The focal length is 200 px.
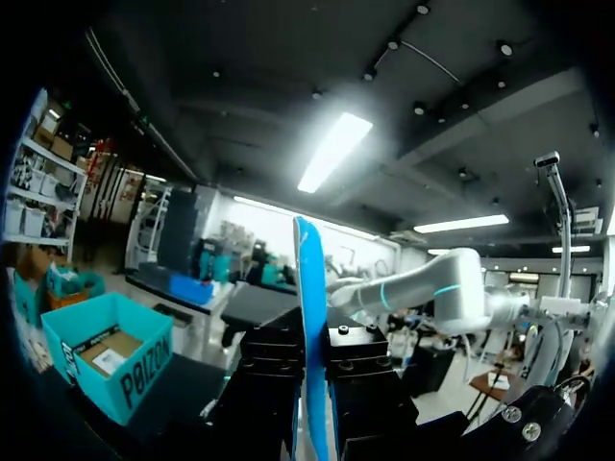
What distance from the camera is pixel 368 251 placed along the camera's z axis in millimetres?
4914

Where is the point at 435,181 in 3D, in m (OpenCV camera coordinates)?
(1.747, -0.797, 2.465)

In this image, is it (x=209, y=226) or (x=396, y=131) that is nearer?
(x=396, y=131)

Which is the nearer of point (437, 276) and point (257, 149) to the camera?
point (437, 276)

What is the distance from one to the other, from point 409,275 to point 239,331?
1119 millimetres

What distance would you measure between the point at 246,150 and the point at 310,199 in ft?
6.077

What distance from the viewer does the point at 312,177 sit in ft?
10.336

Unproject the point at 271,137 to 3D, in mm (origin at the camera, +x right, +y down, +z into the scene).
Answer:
(-670, -1561, 2899)

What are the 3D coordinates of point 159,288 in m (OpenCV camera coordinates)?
(-1.135, 0.381, 1.136)

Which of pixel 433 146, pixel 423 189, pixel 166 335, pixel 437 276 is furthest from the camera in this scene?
pixel 423 189

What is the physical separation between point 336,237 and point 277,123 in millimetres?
3026

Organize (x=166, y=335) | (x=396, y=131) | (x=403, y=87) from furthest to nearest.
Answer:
(x=396, y=131), (x=403, y=87), (x=166, y=335)

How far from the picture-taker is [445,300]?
33.0 centimetres

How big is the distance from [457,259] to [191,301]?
151.5cm

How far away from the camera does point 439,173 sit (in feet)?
8.221

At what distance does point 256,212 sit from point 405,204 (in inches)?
131.38

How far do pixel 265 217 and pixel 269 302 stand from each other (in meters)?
3.116

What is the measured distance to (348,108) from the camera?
197.2cm

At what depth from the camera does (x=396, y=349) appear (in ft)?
7.174

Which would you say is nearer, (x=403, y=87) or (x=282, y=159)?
(x=403, y=87)

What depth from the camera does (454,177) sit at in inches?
96.53

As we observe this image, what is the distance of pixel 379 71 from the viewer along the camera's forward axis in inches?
53.74

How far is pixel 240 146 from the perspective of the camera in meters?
3.336
